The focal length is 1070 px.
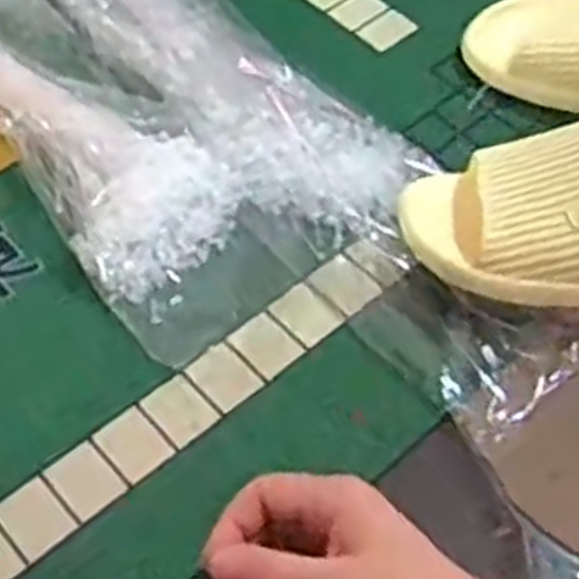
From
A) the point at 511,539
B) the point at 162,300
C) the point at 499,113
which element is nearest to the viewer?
the point at 511,539

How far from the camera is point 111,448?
59.6 cm

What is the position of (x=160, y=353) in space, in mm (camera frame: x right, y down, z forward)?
(-74, 36, 624)

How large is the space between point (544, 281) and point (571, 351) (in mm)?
43

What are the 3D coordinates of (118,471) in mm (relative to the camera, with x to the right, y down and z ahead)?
(-91, 96, 586)

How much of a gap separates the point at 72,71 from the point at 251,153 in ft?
0.488

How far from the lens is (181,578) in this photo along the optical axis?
0.539 metres

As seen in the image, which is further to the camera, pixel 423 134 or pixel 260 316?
pixel 423 134

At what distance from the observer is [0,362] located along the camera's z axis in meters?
0.633

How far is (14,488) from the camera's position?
0.586m

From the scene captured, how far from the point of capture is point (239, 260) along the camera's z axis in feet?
2.155

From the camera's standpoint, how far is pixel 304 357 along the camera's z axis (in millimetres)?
622

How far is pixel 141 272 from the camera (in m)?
0.642

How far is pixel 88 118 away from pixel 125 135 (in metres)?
0.030

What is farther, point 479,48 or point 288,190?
point 479,48

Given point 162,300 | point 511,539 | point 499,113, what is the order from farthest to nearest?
point 499,113
point 162,300
point 511,539

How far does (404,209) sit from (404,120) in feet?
0.495

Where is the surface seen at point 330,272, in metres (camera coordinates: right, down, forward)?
(0.025, -0.010, 0.650)

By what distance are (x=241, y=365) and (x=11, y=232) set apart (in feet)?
0.580

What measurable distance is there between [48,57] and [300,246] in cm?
22.6

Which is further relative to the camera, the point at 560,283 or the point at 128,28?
the point at 128,28

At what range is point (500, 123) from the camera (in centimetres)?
69.8

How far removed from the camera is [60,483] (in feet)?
1.921
